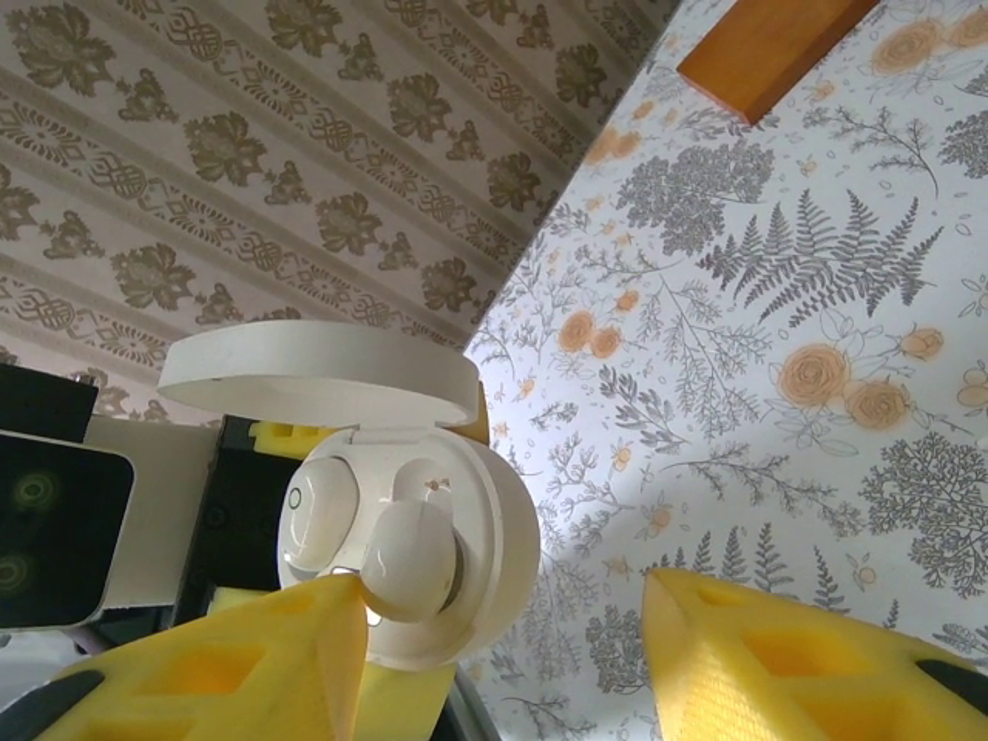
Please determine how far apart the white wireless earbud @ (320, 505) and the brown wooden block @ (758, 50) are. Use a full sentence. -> A string stretched from the white wireless earbud @ (320, 505) to the brown wooden block @ (758, 50) would measure 20.7 inches.
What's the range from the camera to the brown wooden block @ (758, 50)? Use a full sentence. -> Relative to the camera, the brown wooden block @ (758, 50) sits at a depth of 19.0 inches.
